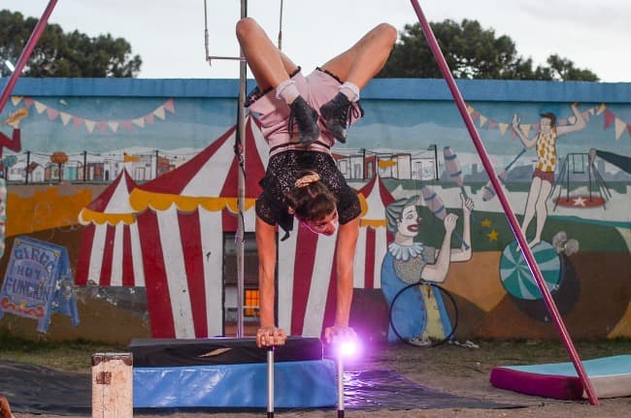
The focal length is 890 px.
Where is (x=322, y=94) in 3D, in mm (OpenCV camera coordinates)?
(45, -708, 5500)

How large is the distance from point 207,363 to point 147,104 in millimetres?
5245

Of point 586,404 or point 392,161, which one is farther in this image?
point 392,161

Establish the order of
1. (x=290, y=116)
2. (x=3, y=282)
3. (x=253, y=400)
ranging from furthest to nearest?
(x=3, y=282), (x=253, y=400), (x=290, y=116)

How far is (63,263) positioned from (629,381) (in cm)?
664

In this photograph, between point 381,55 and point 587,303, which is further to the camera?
point 587,303

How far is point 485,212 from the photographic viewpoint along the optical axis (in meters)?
10.9

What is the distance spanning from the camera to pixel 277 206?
17.5 ft

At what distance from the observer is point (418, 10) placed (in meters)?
6.21

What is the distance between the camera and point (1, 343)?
1049 cm

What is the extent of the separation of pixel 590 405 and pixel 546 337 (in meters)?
4.42

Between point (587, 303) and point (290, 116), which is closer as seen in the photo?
point (290, 116)

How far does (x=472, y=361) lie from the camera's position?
9492 mm

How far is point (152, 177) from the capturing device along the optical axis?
1073 cm

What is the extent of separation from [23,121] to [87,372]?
3.67 m

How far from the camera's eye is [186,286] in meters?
10.6

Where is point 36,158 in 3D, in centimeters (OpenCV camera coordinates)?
(-336, -61, 1070)

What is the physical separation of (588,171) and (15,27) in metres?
36.1

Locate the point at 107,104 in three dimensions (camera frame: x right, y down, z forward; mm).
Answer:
(-2531, -1274, 10812)

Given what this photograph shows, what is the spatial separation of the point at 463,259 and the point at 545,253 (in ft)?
3.31

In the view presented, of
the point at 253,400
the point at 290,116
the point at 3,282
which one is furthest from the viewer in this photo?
the point at 3,282

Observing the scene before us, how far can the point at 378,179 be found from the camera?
1087 cm

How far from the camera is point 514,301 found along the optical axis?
424 inches
